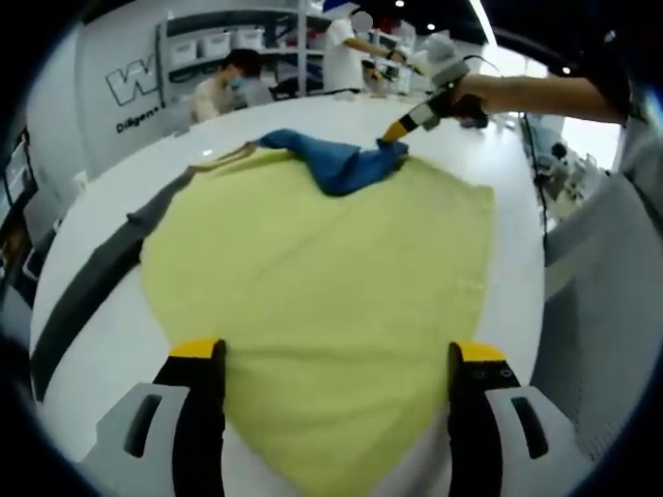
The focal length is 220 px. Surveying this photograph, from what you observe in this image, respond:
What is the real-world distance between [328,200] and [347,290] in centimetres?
11.3

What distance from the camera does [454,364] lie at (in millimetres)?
91

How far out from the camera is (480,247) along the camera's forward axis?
182 mm

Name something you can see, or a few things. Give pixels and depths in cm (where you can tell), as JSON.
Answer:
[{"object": "dark template", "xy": [93, 280]}, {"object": "yellow garment", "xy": [321, 311], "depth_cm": 13.7}]

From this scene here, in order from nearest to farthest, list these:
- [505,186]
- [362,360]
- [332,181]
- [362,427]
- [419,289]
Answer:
[362,427] < [362,360] < [419,289] < [332,181] < [505,186]

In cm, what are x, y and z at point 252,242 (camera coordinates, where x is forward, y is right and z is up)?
(18.0, -7.2, 0.5)

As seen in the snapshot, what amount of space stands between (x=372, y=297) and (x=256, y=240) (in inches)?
4.26

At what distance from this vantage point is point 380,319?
0.439 feet

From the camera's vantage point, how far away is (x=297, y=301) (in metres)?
0.142

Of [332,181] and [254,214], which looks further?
[332,181]

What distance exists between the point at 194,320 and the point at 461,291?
7.76 inches

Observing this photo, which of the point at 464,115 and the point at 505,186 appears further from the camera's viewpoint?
the point at 505,186

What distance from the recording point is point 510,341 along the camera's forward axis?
4.46 inches

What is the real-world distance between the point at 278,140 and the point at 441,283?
0.326 m

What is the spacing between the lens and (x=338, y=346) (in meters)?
0.121

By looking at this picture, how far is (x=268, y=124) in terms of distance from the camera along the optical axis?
519 millimetres

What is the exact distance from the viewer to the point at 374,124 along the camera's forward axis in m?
0.510

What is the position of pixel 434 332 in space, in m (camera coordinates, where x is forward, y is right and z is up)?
(0.125, 0.064, -0.054)
